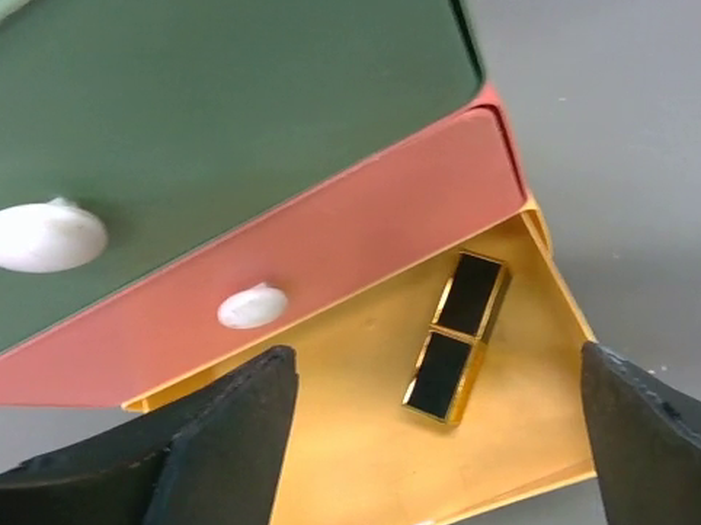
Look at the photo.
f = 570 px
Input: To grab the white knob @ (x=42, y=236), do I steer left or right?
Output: Easy: left.
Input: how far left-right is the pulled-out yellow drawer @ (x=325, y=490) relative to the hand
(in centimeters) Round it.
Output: 5 centimeters to the left, more or less.
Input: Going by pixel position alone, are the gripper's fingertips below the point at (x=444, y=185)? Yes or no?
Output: Yes.
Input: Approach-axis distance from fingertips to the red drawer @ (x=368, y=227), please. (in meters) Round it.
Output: 0.04 meters.
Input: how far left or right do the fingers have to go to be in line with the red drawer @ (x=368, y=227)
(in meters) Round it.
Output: Estimate: 0.02 meters to the left.
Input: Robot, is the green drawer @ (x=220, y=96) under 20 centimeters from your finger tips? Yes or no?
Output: yes
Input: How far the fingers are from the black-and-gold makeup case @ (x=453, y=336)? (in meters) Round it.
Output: 0.10 meters, roughly.
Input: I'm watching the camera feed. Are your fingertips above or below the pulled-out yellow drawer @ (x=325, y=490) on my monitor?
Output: In the camera image, the fingertips are above the pulled-out yellow drawer @ (x=325, y=490).
